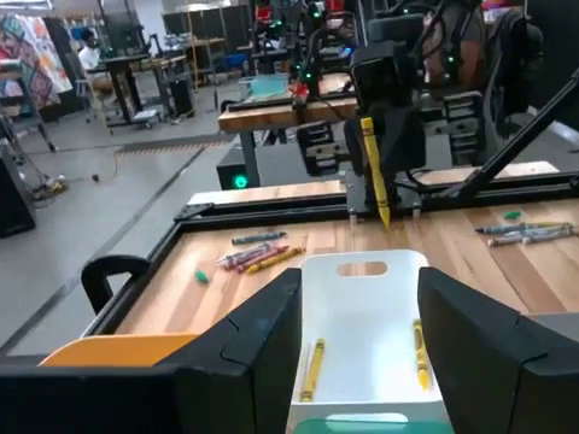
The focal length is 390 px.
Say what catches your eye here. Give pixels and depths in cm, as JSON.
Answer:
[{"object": "white bin", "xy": [361, 326], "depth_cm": 44.2}]

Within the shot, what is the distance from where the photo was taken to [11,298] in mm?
2289

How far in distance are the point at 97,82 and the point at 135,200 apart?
2940mm

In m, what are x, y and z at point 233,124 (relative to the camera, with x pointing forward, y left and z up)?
(1.669, 0.229, 0.386)

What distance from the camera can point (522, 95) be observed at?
1.865 meters

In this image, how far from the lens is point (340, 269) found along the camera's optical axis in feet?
1.494

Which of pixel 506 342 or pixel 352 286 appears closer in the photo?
pixel 506 342

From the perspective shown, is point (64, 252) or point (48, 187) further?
point (48, 187)

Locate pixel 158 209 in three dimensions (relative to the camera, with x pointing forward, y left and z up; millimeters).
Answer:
(3094, 989, 59)

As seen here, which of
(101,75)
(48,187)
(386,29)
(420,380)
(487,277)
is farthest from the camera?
(101,75)

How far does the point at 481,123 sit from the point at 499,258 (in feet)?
0.800

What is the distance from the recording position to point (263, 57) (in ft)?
8.424

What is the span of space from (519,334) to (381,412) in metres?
0.236

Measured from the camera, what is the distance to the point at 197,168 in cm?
386.4

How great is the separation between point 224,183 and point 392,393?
1987 millimetres

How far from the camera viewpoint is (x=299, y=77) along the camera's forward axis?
6.050 ft

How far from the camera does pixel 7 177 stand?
303.0 cm

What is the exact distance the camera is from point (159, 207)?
10.219ft
